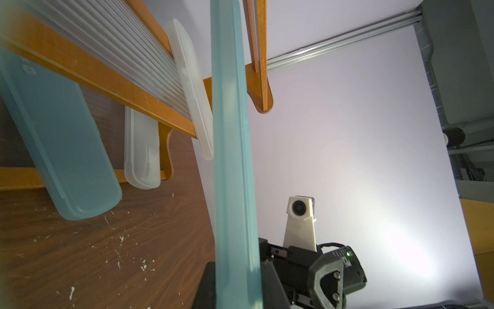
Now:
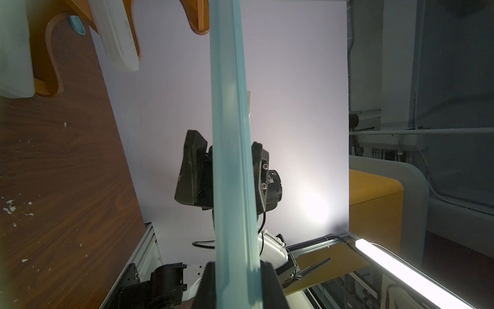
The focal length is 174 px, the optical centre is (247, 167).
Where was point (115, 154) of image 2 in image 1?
[200, 209]
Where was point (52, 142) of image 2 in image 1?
[166, 210]
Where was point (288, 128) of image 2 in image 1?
[359, 167]
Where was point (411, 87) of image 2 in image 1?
out of view
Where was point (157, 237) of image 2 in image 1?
hidden
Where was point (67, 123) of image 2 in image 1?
[174, 193]
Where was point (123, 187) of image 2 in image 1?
[206, 237]
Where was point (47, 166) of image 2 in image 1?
[163, 230]
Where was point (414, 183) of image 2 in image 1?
out of view
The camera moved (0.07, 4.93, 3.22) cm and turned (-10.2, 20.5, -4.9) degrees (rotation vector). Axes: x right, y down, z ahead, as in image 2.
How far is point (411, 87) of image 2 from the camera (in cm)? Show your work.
In image 1: out of view, so can't triangulate
Estimated depth ≈ 144.9 cm
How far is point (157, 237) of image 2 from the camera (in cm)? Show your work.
In image 1: hidden, so can't triangulate
Estimated depth ≈ 67.0 cm
